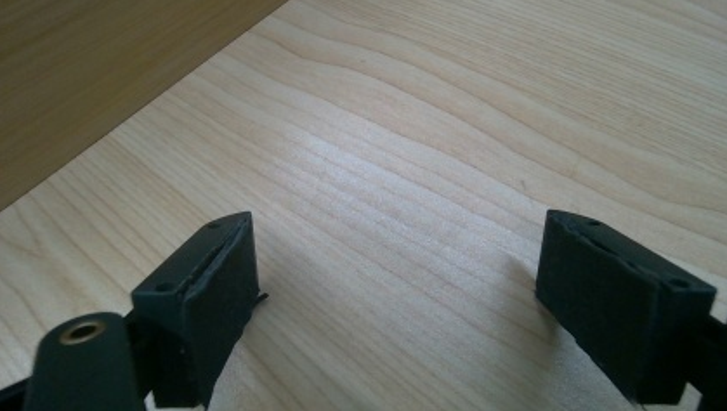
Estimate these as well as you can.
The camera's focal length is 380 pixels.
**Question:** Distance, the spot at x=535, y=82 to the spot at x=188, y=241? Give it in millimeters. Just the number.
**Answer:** 130

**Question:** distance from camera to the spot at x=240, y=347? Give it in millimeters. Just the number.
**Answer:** 94

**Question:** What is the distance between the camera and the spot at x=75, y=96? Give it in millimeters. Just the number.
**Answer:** 114

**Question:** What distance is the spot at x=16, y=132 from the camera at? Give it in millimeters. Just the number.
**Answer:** 107

